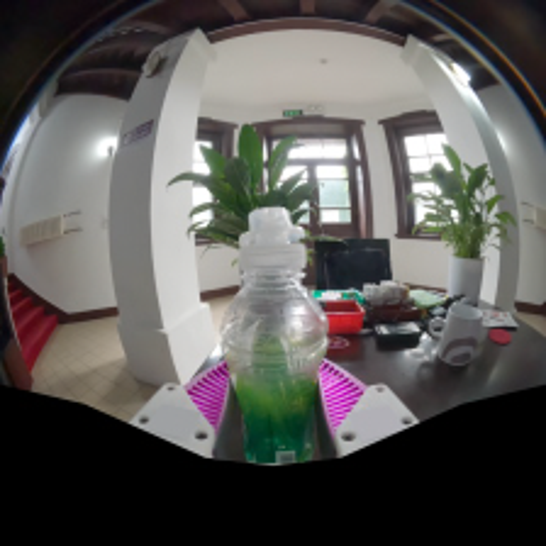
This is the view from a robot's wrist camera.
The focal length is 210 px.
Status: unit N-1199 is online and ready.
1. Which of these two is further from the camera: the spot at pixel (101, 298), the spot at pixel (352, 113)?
The farther one is the spot at pixel (352, 113).
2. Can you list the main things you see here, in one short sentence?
There is a clear bottle with green at the bottom, leafy plants, a white mug, a red container, white pillars, windows and red stairs.
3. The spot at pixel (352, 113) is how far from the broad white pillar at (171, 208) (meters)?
They're about 3.61 m apart.
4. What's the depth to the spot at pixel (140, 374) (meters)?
Looks like 1.05 m.
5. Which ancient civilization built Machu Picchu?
The Inca
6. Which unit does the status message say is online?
N-1199
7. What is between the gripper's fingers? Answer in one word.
Bottle
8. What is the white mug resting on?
The dark tabletop
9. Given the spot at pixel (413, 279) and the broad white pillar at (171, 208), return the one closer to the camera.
That's the broad white pillar at (171, 208).
